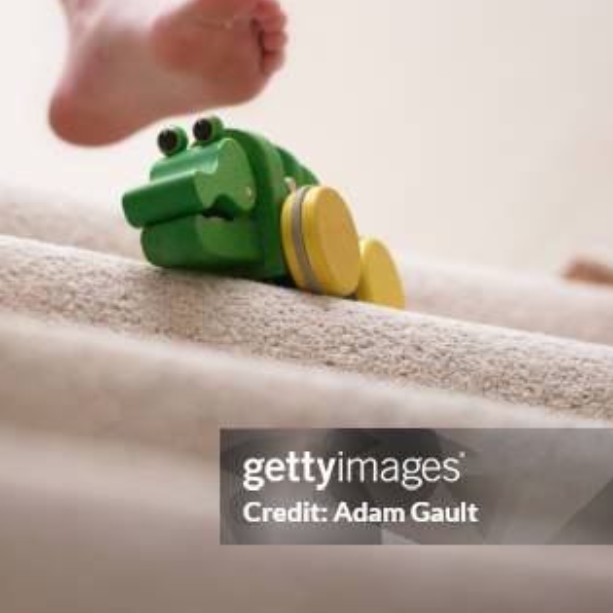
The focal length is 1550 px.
what depth is the yellow toy wheel seen at (320, 242) at
[mm] Number only. Answer: 850
what is distance of point (8, 401) to the camera
[mm] Number only. Answer: 763
From the camera's point of view, is the green frog toy more than 600mm away? Answer: Yes
Tell me how far into the scene point (584, 524) sits, measured from the camera. [mm] Number only. Answer: 769
How far back from the lens is point (49, 590)? [mm] Number only. Answer: 788
how far away is point (538, 469) from the camera in this shot
[mm] Number only. Answer: 772
